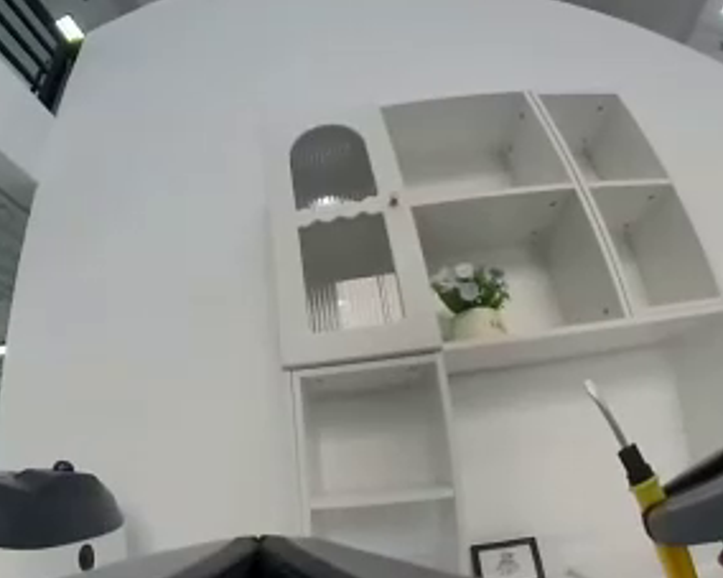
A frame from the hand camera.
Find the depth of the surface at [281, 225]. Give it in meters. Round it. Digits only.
0.83
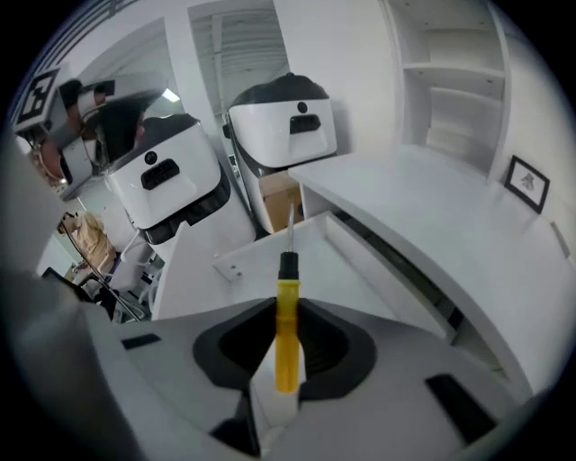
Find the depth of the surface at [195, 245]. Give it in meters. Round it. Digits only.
0.25
